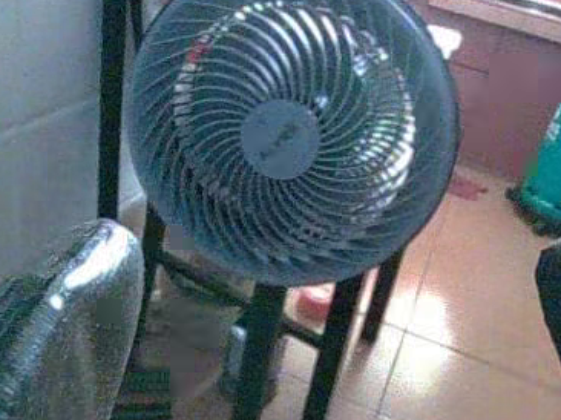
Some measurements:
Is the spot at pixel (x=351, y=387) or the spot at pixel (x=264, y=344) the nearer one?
Should be the spot at pixel (x=264, y=344).

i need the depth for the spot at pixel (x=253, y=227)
Depth: 49 cm.

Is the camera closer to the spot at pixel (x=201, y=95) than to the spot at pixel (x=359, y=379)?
yes

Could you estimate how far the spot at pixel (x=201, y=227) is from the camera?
Its depth is about 50 cm.

